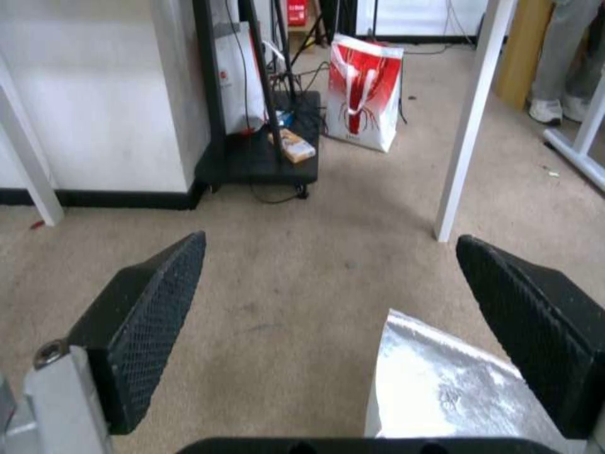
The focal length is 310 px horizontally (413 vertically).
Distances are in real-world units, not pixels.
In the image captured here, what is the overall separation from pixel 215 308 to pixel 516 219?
92.2cm

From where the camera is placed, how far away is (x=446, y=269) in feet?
2.676

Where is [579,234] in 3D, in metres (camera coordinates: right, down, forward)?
(0.808, 0.008, 0.889)

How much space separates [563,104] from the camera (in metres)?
1.507

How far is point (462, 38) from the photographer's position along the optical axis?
8.353 ft

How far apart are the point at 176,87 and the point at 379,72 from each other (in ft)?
2.332

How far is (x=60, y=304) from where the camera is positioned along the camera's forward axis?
74.5cm

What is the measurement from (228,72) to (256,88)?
0.342 ft

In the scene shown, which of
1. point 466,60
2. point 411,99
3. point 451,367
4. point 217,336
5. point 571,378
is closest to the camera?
point 571,378

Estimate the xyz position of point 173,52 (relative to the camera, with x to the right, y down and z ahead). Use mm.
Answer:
(-366, -376, 853)

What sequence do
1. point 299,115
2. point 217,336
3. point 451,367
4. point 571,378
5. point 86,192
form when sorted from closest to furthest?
point 571,378
point 451,367
point 217,336
point 86,192
point 299,115

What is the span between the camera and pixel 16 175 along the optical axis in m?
0.977

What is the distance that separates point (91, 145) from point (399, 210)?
970mm

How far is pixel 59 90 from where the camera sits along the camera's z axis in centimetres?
84.3

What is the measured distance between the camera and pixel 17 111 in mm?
865

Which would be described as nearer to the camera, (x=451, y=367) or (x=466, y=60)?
(x=451, y=367)

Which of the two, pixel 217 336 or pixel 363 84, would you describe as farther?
pixel 363 84

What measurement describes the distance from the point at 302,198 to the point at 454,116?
971 mm

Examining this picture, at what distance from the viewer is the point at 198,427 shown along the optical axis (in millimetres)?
542

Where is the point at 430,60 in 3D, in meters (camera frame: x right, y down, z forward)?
(0.939, -0.946, 2.243)

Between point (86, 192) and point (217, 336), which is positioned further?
point (86, 192)

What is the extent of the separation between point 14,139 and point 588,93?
88.75 inches

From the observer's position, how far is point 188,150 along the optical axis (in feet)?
3.186
